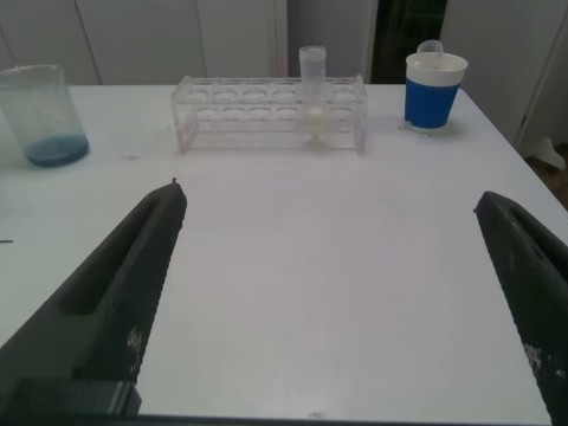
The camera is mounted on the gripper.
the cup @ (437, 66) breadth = 6.6 centimetres.
